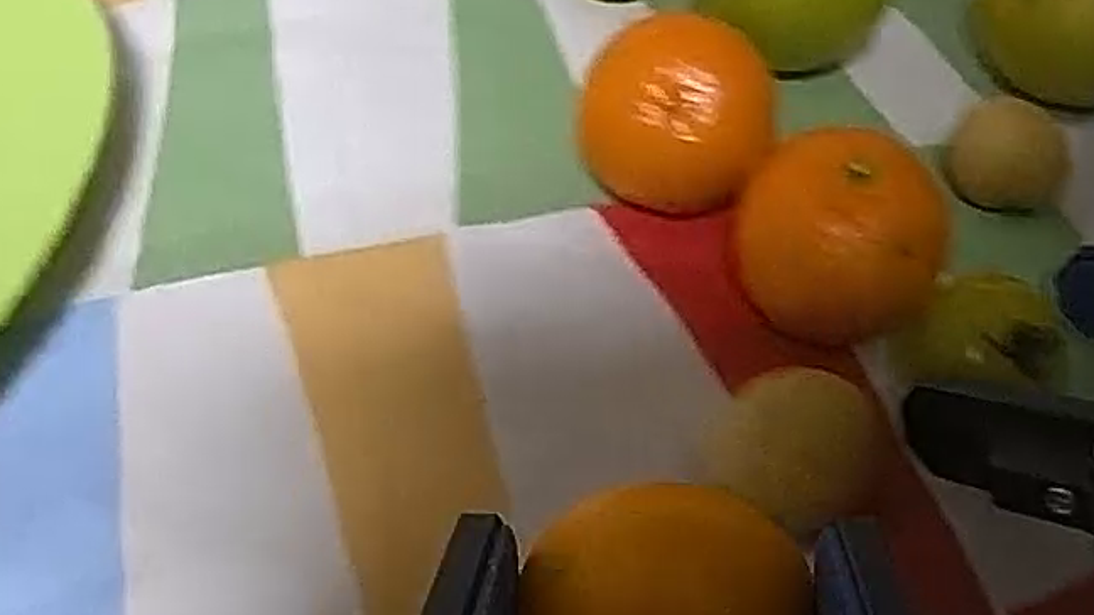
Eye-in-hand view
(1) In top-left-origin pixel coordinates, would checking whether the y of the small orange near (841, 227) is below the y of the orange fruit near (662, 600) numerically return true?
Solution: yes
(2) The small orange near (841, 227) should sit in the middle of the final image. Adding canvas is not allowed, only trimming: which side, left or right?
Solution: left
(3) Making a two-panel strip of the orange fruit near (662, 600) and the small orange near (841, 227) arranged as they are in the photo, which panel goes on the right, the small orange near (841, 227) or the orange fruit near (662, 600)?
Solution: the small orange
